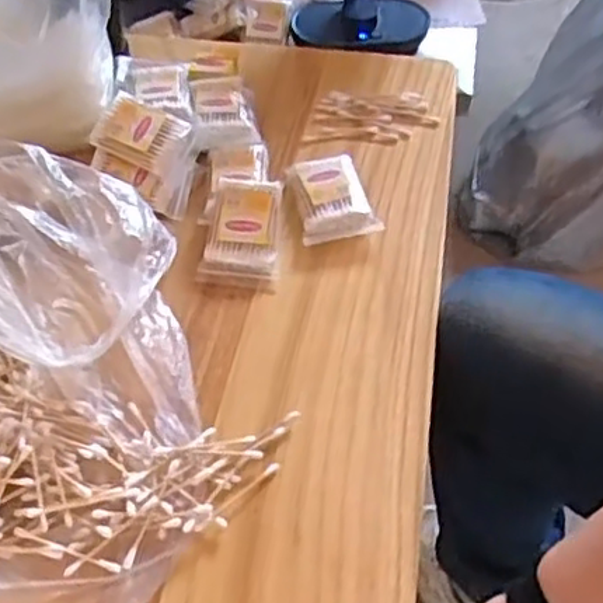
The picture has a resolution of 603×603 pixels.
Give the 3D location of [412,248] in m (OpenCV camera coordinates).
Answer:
(0.090, -0.044, 0.689)

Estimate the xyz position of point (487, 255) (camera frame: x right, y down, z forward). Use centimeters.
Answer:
(28.5, -7.3, 132.2)

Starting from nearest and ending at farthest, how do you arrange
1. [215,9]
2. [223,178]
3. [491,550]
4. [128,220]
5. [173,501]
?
[173,501]
[128,220]
[223,178]
[491,550]
[215,9]

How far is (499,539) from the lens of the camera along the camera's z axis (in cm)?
77.8

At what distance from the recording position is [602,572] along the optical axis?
39.6 cm

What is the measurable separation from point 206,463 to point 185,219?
230 millimetres

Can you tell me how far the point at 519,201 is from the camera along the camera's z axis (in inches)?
51.07

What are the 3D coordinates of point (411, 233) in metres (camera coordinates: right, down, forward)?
(0.090, -0.057, 0.698)

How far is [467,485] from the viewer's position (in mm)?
725

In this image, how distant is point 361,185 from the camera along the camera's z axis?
0.718m

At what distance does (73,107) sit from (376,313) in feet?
1.050

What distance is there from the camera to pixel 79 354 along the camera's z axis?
22.19 inches

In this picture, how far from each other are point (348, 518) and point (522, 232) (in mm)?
852

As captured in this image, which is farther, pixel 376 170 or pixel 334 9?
pixel 334 9

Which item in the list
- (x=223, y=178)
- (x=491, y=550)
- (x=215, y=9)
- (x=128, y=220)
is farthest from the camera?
(x=215, y=9)

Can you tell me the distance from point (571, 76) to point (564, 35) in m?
0.064

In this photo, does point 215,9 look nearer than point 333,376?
No

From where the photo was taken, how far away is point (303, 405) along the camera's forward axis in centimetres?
59.5

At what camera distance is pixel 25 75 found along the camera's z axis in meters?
0.684

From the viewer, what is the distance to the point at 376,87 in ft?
2.870

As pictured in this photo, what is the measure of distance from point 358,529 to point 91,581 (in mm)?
168

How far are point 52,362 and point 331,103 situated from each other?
0.388m
